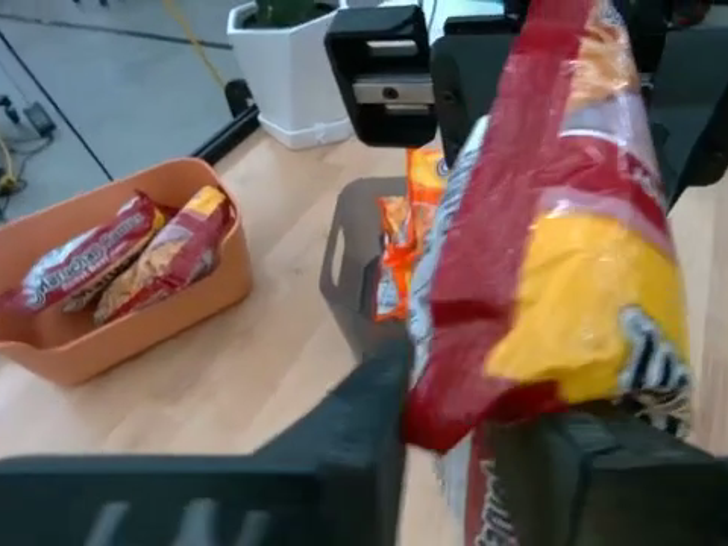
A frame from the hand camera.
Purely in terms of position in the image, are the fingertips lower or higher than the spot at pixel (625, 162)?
lower
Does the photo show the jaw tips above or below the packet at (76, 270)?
below
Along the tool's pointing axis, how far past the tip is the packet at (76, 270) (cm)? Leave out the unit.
24.7
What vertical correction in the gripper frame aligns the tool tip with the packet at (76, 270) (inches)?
down 2.5
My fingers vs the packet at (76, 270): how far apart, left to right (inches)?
left 10.1
